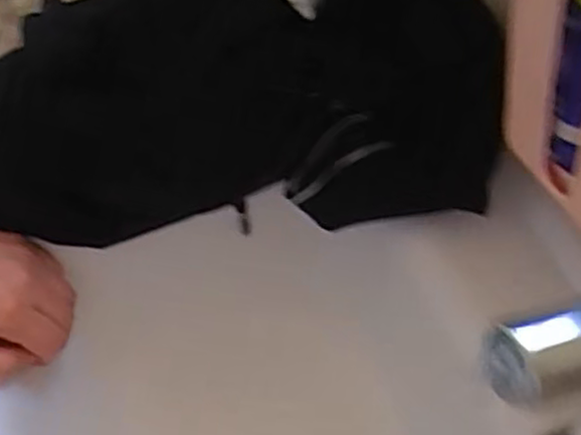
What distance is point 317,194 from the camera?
49.4cm

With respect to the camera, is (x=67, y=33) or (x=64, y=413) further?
(x=64, y=413)

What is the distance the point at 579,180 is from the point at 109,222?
30.2 centimetres

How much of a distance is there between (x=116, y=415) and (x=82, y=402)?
0.093ft

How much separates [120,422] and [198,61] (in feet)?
0.98

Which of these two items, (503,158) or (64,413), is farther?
(64,413)

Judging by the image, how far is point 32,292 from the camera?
1.511 feet

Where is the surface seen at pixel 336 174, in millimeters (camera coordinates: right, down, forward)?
(32, -30, 496)

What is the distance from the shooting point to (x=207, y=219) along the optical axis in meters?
0.54

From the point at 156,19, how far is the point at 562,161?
27.0 cm

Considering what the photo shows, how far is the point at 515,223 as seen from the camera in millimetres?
475

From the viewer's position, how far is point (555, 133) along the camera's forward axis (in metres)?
0.38

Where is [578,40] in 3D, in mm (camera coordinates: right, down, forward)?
(134, -83, 328)

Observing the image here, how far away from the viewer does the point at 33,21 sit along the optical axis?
449mm

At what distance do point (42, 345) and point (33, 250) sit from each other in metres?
0.07

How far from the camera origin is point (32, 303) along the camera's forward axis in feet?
1.51

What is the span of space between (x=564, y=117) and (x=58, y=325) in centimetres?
34.2

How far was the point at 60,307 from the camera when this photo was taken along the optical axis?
48.3 centimetres

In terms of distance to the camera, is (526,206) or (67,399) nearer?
(526,206)

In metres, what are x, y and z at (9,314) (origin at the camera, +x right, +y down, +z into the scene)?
(-0.177, 0.061, 0.448)

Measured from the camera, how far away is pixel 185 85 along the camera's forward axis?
0.47m
